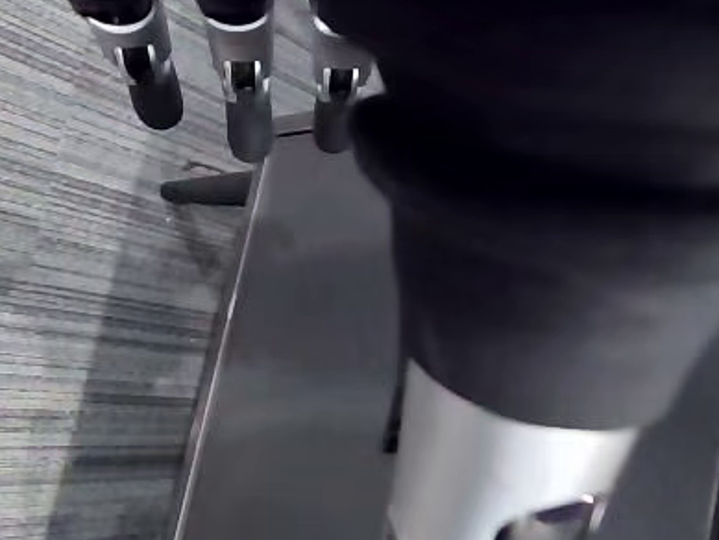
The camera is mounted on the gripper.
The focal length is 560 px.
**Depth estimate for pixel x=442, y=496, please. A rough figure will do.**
The z-distance from the camera to pixel x=442, y=496 is 10cm.

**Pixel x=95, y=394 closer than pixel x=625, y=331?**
Nope

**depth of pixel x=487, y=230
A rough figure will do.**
From the lens, pixel x=487, y=230 is about 7cm away.

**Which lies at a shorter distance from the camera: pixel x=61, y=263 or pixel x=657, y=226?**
Pixel x=61, y=263 and pixel x=657, y=226 differ in depth, and the closer of them is pixel x=657, y=226.

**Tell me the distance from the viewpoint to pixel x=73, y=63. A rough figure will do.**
In this image, the depth of pixel x=73, y=63 is roughly 56cm.

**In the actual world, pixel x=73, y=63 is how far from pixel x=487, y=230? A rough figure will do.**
Pixel x=73, y=63 and pixel x=487, y=230 are 63cm apart.

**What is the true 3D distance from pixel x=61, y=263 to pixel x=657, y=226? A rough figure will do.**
distance from pixel x=61, y=263 to pixel x=657, y=226 is roughly 62cm

